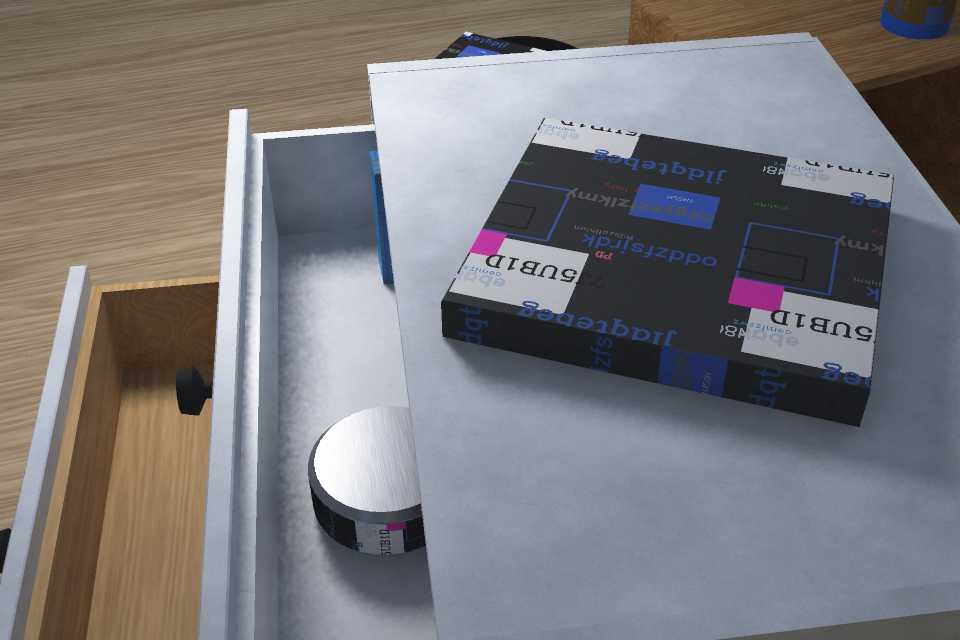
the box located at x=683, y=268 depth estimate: 57.5 centimeters.
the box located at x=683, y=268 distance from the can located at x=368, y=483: 19.9 centimeters.
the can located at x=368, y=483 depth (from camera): 60.8 centimeters.
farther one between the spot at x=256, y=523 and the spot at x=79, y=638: The spot at x=79, y=638.
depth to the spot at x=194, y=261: 122.6 centimeters.
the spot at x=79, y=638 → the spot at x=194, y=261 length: 58.7 centimeters.
